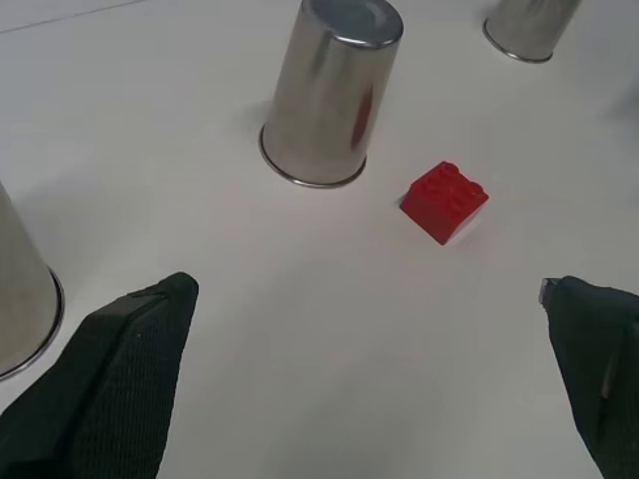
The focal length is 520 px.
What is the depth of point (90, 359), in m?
0.066
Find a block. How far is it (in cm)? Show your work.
Pixel: (446, 200)
Edges: (419, 178), (470, 224)
Span in pixels = √((470 - 419)² + (224 - 178)²) = 69 px
True span ≈ 3.5 cm
Distance = focal length × true span / span in pixels = 520 × 3.5 / 69 = 26.4 cm
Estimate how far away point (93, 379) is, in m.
0.063
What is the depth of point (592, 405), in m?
0.081
